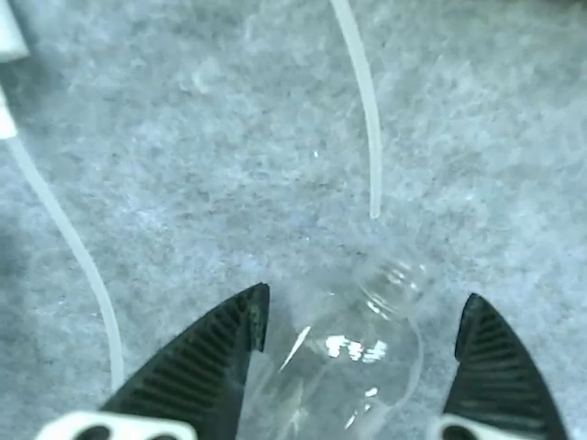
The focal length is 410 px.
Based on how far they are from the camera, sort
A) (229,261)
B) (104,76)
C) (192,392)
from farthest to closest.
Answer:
(229,261)
(104,76)
(192,392)

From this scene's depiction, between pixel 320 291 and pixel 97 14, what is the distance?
0.10 m

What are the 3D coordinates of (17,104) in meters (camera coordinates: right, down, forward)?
(-0.076, -0.031, 0.109)

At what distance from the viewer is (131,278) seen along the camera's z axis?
0.430 ft

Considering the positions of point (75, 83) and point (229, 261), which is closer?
point (75, 83)

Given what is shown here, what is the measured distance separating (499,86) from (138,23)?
0.09m

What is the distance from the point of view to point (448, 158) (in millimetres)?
114

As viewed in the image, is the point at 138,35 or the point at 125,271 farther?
the point at 125,271

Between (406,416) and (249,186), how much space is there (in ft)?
0.35

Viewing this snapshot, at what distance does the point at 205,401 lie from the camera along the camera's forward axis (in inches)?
3.30

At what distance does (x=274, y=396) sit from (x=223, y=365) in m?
0.07

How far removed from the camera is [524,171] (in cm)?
11.5

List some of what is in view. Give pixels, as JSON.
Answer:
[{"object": "clear uncapped plastic bottle", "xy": [359, 359]}]

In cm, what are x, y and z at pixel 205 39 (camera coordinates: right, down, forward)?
(-2.4, -4.4, 10.2)

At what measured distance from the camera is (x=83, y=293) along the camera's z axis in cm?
13.4

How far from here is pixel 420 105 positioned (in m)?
0.11

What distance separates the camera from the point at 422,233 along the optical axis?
0.404 ft

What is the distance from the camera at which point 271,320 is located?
137 millimetres
